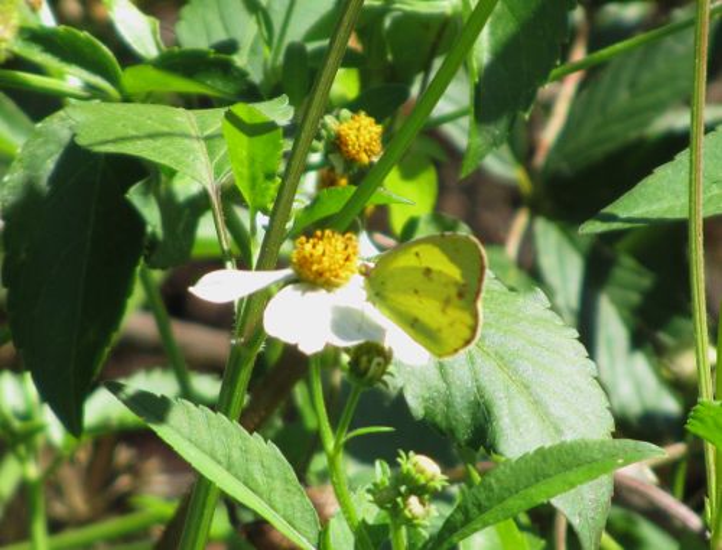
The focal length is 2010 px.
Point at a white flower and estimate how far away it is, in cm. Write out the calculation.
Position in the image: (316, 300)
Edge pixels: (201, 277), (426, 352)
Apparent size = sqrt((426 - 201)^2 + (352 - 277)^2) = 237 px
Physical size ≈ 3.1 cm
Distance = focal length * physical size / apparent size = 2010 * 3.1 / 237 = 26.3 cm
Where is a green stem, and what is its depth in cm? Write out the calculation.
Position in the image: (331, 446)
Edge pixels: (309, 358), (353, 530)
Apparent size = sqrt((353 - 309)^2 + (530 - 358)^2) = 178 px
Physical size ≈ 2.3 cm
Distance = focal length * physical size / apparent size = 2010 * 2.3 / 178 = 26.0 cm
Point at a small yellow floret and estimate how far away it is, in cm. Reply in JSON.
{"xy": [325, 259], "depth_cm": 26.9}
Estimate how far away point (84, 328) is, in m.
0.311
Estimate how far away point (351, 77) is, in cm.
36.7
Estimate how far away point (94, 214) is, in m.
0.314
